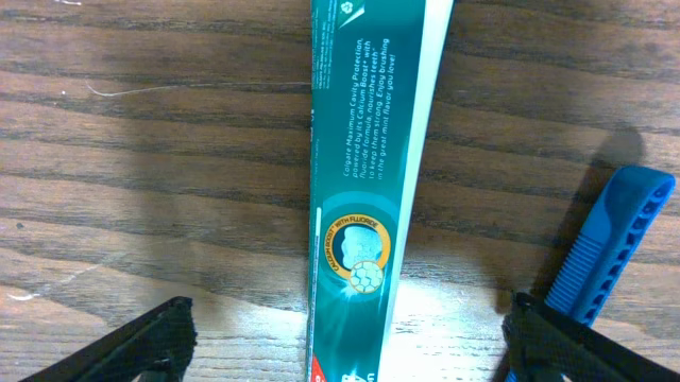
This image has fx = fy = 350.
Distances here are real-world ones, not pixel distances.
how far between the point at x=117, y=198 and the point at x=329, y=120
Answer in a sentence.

The distance from the point at x=117, y=198 to the point at x=329, y=120 is 6.5 cm.

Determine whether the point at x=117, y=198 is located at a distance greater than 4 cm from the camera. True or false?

true

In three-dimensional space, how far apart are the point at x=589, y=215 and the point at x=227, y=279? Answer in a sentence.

From the point at x=589, y=215 to the point at x=227, y=279 it is 9.9 cm.

